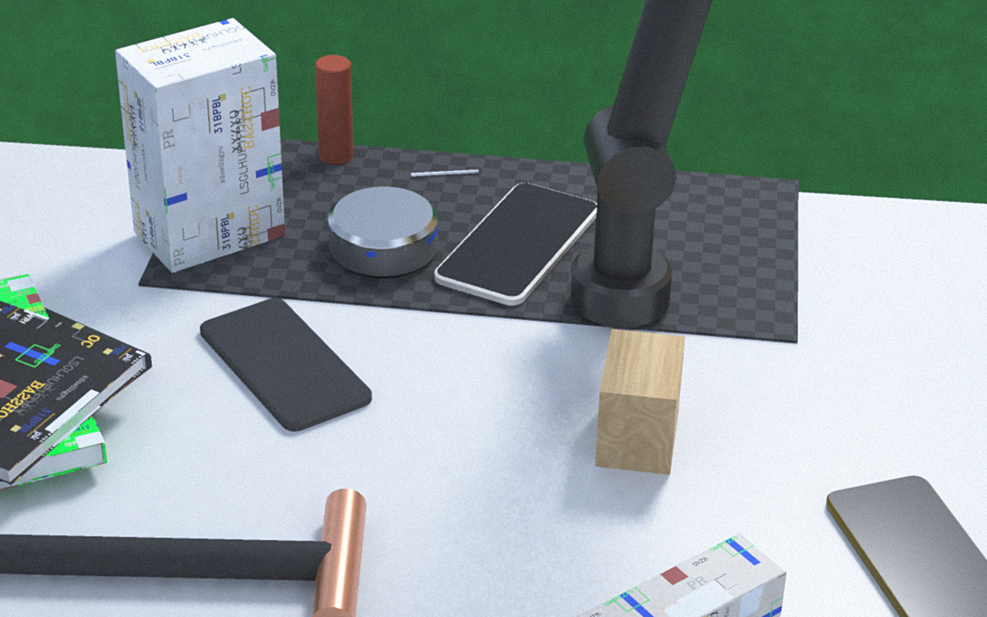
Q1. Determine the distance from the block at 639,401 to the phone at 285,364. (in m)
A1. 0.27 m

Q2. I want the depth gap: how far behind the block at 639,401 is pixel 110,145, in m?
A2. 0.79 m

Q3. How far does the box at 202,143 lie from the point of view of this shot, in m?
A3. 1.50 m

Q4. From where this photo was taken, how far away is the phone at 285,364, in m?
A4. 1.44 m

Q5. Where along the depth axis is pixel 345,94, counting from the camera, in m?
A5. 1.64 m

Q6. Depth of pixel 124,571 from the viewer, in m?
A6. 1.26 m

